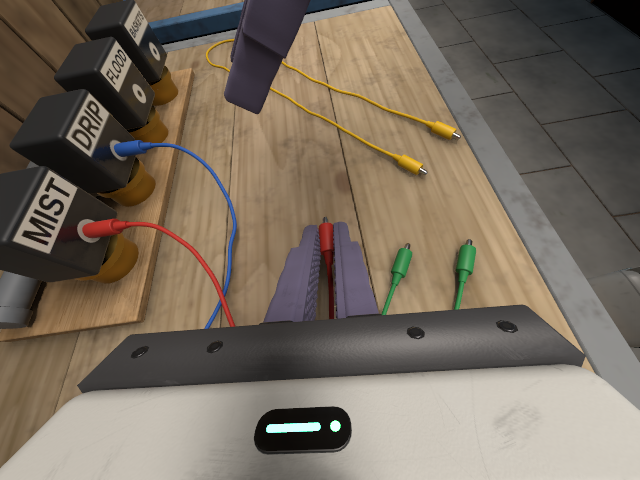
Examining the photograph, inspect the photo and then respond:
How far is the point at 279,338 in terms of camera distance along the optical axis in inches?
2.87

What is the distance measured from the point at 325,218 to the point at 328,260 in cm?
4.0

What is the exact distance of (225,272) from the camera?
26.3 centimetres

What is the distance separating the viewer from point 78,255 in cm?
20.5

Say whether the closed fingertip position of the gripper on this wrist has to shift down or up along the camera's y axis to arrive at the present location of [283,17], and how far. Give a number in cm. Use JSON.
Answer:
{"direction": "up", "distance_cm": 10.7}

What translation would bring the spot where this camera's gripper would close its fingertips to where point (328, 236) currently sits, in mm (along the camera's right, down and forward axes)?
(1, 0, -4)

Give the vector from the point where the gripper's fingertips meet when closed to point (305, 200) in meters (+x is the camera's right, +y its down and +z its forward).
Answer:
(-0.023, -0.044, 0.085)

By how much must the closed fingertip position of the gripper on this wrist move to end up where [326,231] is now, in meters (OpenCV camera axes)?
(0.000, -0.004, -0.002)

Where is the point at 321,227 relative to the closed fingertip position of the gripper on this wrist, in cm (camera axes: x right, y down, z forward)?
(-0.5, -0.8, 0.2)

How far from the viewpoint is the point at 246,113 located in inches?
14.98

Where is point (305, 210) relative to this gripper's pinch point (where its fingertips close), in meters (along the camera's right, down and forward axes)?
(-0.023, -0.032, 0.078)

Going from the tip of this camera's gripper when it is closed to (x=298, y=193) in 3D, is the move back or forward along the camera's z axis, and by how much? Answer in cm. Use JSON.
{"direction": "forward", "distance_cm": 9.0}

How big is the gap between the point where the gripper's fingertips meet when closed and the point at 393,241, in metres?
0.085

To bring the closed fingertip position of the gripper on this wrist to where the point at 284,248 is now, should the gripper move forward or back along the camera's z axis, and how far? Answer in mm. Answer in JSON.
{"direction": "forward", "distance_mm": 59}

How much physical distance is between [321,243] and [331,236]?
1.0cm

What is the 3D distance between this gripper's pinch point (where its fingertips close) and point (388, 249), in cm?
7.9

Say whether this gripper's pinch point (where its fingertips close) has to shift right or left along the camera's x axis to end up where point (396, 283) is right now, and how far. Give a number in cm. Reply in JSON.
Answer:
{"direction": "right", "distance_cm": 6.5}

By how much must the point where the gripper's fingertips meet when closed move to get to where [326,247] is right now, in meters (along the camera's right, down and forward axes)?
(-0.001, 0.009, -0.008)

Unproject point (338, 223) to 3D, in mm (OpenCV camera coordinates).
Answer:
(15, -13, 197)
